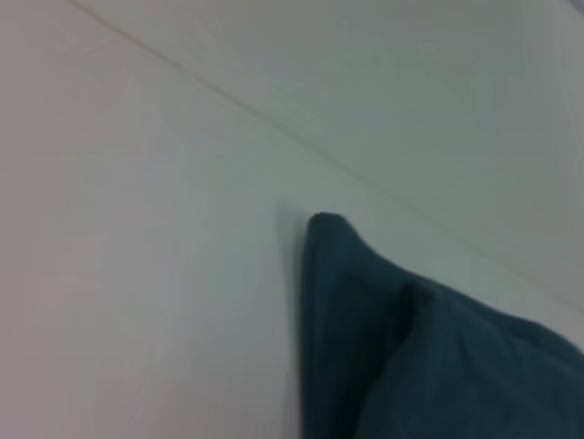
- the spot at <52, 182> camera depth: 8.6 inches.
- the spot at <168, 380> camera depth: 8.0 inches.
- the spot at <527, 371> camera depth: 11.9 inches.
- the spot at <300, 333> camera depth: 9.7 inches.
- the spot at <214, 88> camera depth: 11.8 inches.
- the spot at <515, 221> camera depth: 15.8 inches.
- the spot at <224, 215> z-depth: 10.1 inches.
- the spot at <224, 215> → the spot at <515, 221> length: 8.2 inches.
